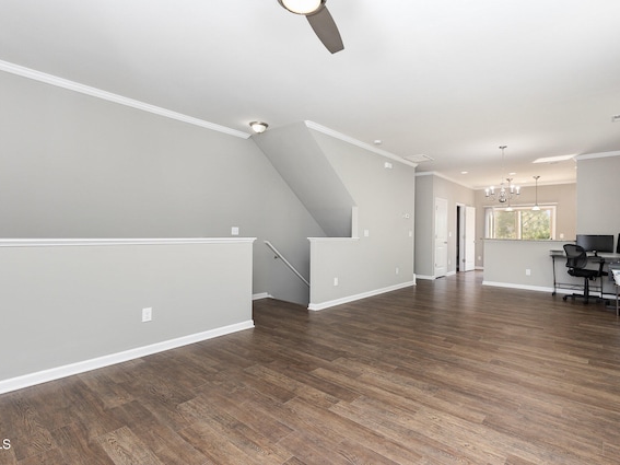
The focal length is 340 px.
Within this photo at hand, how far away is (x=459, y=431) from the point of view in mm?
1979

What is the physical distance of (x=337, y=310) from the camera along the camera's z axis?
5.04 metres

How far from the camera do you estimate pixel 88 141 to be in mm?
3840

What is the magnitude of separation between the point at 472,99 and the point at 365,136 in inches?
71.6

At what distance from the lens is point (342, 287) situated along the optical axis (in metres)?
5.52

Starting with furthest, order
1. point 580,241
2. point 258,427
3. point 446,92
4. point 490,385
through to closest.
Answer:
point 580,241
point 446,92
point 490,385
point 258,427

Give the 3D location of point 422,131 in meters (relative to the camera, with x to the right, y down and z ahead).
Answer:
(1.68, -1.49, 4.97)

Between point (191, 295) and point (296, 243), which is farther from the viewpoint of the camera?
point (296, 243)

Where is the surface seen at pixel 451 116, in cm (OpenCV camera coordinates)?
(182, -149, 429)

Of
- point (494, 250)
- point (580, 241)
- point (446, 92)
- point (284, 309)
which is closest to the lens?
point (446, 92)

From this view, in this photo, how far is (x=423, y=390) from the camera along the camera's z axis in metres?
2.51

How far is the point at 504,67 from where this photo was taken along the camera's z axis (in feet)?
9.90

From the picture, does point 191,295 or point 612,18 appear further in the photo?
point 191,295

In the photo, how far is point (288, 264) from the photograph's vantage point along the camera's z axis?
5949mm

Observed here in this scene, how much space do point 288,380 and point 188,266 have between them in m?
1.65

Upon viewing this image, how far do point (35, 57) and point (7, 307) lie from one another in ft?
7.18

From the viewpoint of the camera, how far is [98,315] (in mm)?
3049

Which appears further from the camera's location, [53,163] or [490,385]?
[53,163]

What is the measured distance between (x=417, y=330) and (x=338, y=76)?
2966mm

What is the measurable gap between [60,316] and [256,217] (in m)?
3.21

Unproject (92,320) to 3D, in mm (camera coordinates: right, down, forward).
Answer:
(-1865, 753, 3011)

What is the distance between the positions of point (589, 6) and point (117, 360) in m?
4.55

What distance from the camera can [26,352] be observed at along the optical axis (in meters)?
2.69
